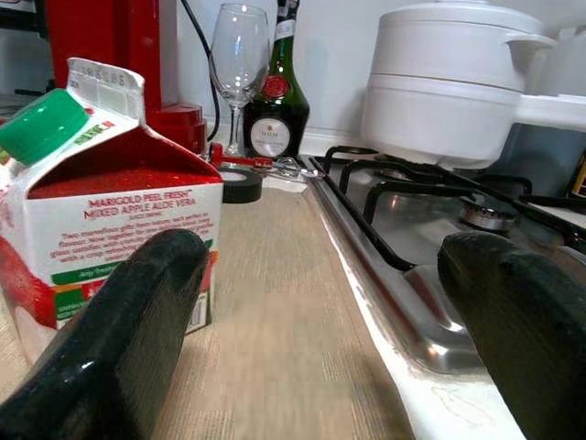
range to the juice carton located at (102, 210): 12.3 cm
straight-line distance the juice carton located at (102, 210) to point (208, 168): 4.4 cm
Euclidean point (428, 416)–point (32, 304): 14.7 cm
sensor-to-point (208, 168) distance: 15.1 cm
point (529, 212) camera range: 29.8 cm
